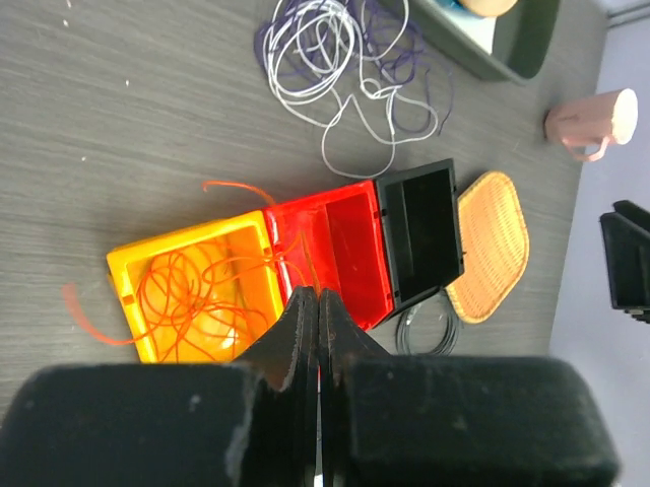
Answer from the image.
I want to know how far the surface at (540,138) is from the camera. Report lengths in centimeters. Tell me briefly. Roughly 69.0 cm.
From this vantage point, how far off is the surface at (217,225), in centimeters? Tell me briefly. Roughly 30.7 cm.
What depth does the camera see the surface at (17,289) at, in centimeters? Tell me briefly. 30.4 cm from the camera.
